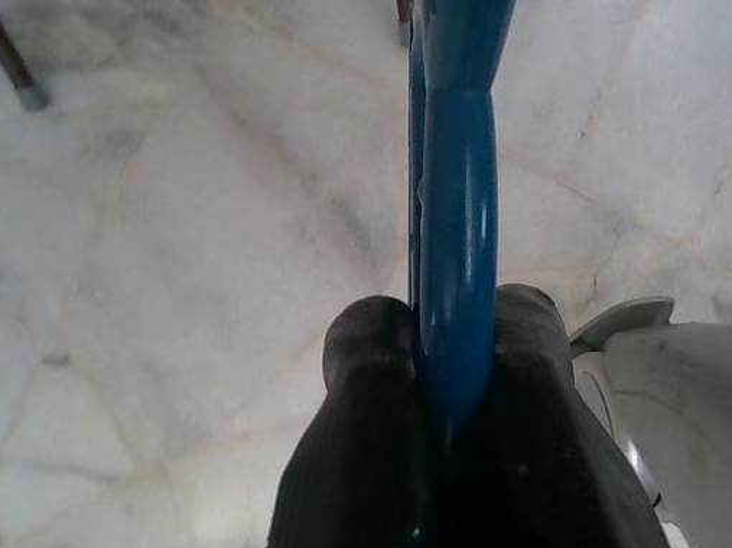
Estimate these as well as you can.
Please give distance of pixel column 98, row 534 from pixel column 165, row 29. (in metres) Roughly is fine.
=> 0.55 meters
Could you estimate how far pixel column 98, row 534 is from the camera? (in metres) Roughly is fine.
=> 0.64 meters
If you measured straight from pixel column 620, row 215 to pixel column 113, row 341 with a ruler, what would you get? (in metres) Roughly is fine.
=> 0.54 meters
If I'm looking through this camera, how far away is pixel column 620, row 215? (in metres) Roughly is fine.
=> 0.56 meters
